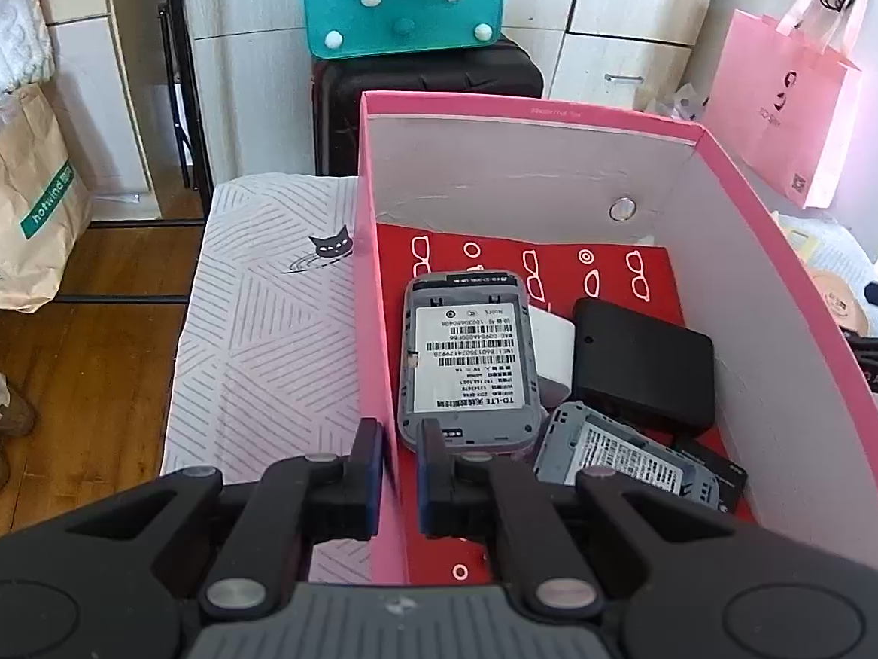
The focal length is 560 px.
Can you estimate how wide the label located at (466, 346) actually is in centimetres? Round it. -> About 5 cm, judging by the image.
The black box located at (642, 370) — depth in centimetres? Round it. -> It's roughly 27 cm from the lens.
